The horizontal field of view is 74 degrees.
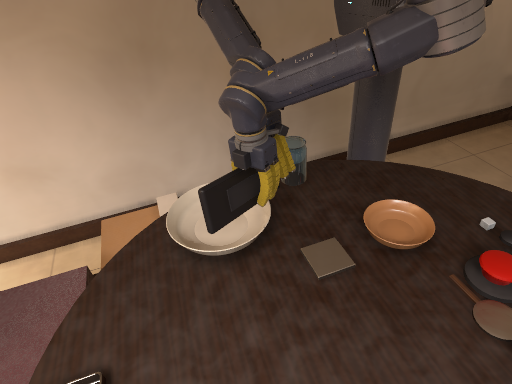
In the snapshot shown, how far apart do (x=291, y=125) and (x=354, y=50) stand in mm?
1559

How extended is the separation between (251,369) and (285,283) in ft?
0.619

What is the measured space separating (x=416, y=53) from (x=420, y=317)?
0.467 metres

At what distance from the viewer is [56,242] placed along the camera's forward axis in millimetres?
1930

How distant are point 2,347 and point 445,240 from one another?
1.048 metres

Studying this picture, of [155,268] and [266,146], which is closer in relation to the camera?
[266,146]

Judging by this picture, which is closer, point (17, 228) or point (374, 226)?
point (374, 226)

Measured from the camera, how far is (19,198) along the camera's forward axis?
5.759ft

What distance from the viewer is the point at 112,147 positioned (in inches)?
69.64

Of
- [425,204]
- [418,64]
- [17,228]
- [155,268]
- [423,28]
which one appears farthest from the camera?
[418,64]

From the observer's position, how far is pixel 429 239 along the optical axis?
30.90 inches

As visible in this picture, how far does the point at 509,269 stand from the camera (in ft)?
2.114

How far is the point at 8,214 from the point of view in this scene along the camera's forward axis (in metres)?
1.784

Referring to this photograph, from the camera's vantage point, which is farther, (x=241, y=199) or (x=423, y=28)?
(x=241, y=199)

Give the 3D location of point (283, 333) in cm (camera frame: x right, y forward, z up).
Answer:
(5.1, 63.3, -26.4)

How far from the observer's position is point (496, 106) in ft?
8.544

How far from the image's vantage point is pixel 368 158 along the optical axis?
1.292 metres

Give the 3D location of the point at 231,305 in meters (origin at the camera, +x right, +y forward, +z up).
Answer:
(-0.050, 0.688, -0.230)

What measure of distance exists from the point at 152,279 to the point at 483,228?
2.544 ft

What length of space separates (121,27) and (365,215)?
1.328 meters

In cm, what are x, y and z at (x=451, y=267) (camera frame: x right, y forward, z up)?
(41.5, 71.9, -16.0)

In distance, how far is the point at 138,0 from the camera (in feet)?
4.742

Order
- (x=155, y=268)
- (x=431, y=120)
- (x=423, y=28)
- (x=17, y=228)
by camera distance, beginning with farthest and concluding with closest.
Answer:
1. (x=431, y=120)
2. (x=17, y=228)
3. (x=155, y=268)
4. (x=423, y=28)
